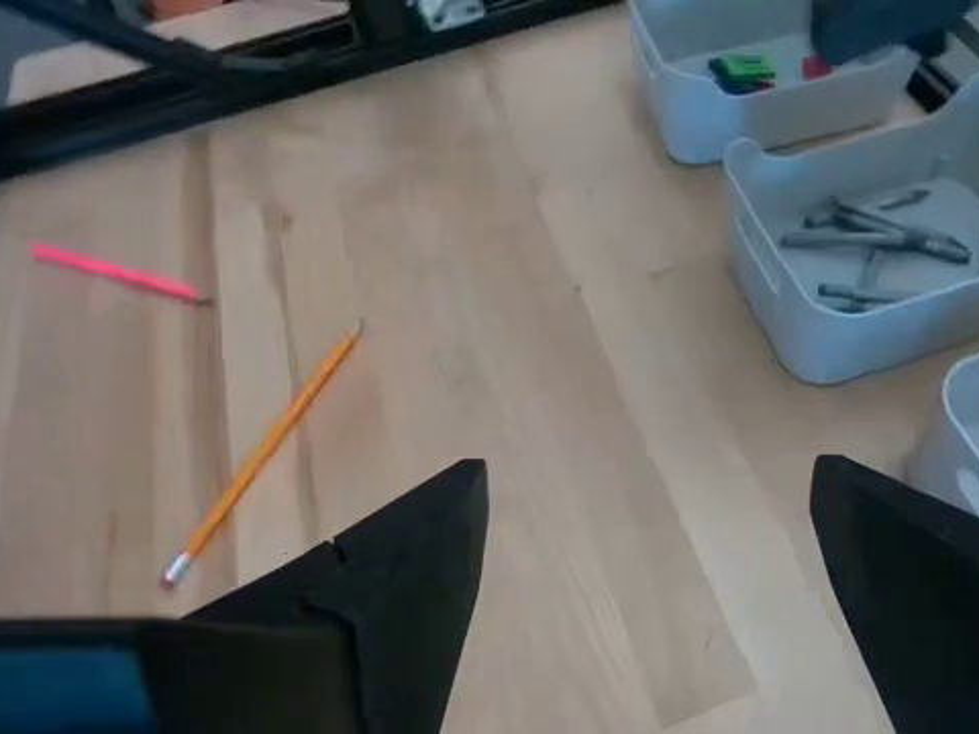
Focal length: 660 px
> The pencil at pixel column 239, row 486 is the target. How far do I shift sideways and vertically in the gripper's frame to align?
It's 210 mm left and 140 mm down.
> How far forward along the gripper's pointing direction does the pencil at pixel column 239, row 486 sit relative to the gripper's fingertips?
235 mm.
